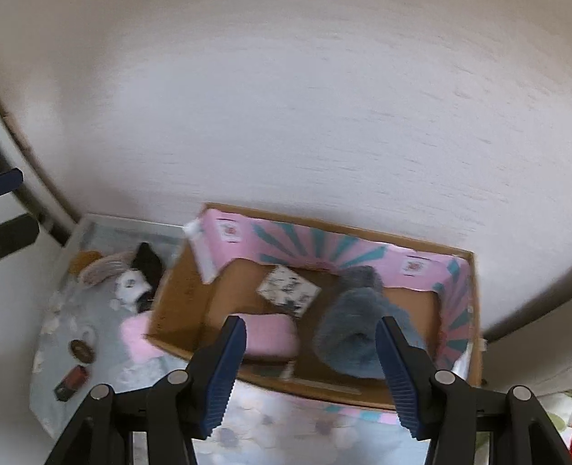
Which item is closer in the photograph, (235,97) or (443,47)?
(443,47)

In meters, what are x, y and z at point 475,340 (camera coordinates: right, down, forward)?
(0.160, 0.091, 0.187)

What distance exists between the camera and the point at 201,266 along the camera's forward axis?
11.83 inches

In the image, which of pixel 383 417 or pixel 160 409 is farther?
pixel 383 417

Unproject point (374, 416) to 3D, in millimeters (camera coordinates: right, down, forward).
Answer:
(86, 185, 228)

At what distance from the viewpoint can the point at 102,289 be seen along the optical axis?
14.01 inches

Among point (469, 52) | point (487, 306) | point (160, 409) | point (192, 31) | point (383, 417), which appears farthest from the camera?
point (487, 306)

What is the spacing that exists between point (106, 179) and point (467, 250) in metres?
0.448

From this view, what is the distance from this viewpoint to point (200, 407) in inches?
2.55

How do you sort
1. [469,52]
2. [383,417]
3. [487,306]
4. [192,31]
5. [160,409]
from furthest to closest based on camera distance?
[487,306]
[383,417]
[192,31]
[469,52]
[160,409]

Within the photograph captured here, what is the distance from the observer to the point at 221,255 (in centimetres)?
33.1

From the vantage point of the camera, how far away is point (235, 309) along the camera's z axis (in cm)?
31.2

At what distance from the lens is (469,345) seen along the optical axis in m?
0.189

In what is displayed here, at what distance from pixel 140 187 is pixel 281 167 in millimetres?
195

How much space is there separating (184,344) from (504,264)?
364 mm

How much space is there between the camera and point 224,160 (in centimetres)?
25.4

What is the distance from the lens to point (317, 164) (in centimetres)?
23.1

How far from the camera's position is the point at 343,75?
165 millimetres

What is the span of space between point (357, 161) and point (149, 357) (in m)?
0.290

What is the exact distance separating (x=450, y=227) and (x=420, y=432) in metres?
0.224

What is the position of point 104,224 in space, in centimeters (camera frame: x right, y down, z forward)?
(-32.4, -1.8, 42.3)

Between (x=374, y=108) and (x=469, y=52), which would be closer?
(x=469, y=52)

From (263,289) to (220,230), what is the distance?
84 mm
